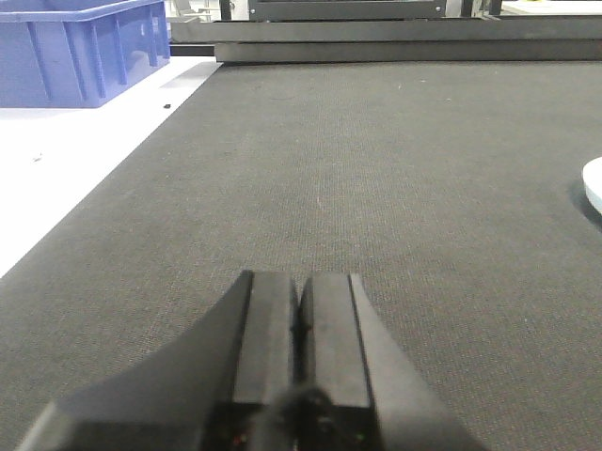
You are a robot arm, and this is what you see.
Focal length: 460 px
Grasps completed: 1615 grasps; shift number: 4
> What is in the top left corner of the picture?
It is a blue, bin-like object with slotted or ribbed sides.
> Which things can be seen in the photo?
There is a dark grey surface, a blue bin-like object, a white object cut off by the frame, a dark horizontal bar and the gripper's fingers.
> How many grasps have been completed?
1615 grasps have been completed.
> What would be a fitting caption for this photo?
A gripper's view across a mostly bare, dark grey surface.
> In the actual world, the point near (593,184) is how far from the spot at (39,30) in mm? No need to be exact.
827 mm
